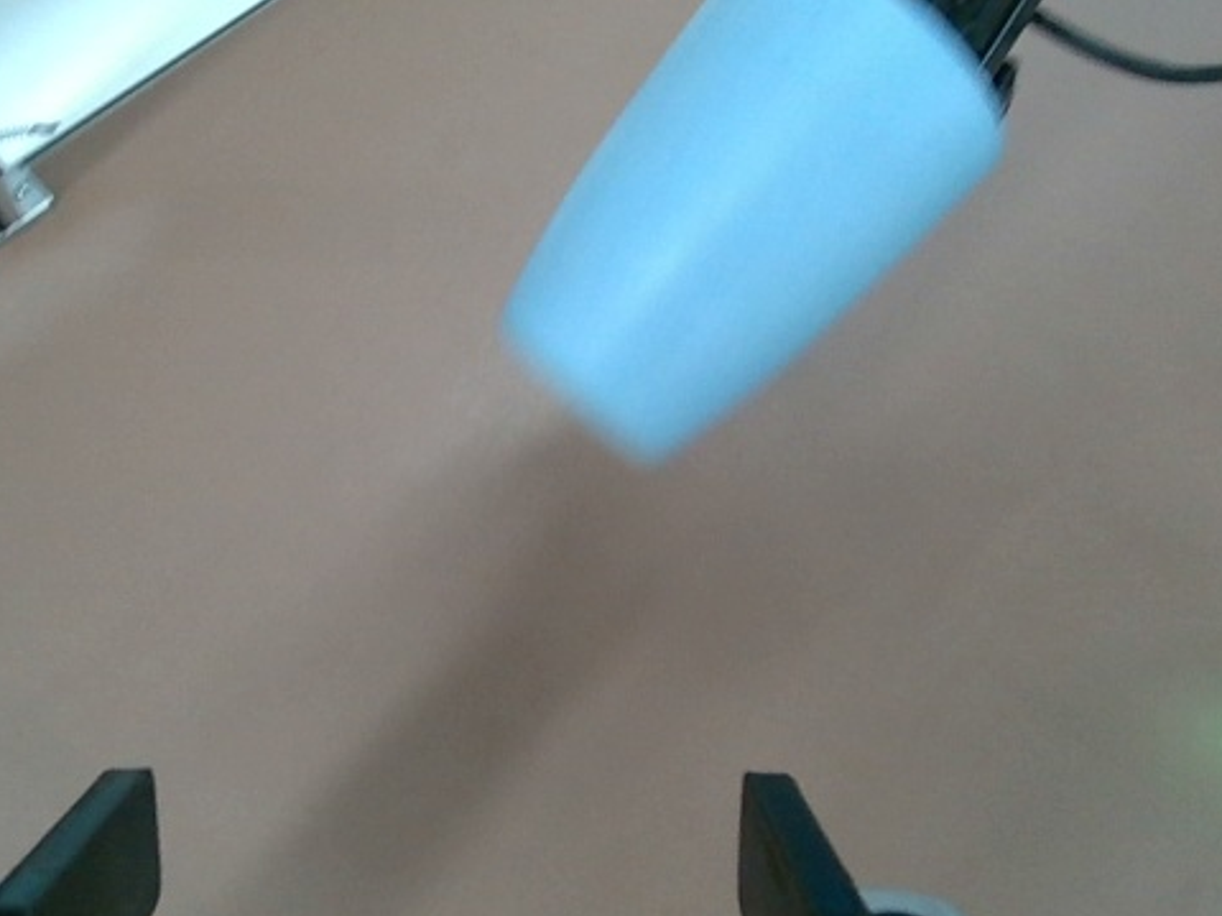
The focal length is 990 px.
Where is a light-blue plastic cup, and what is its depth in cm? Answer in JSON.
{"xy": [817, 116], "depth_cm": 28.5}
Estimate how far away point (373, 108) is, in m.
0.773
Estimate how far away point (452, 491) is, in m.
0.699
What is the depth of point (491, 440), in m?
0.713
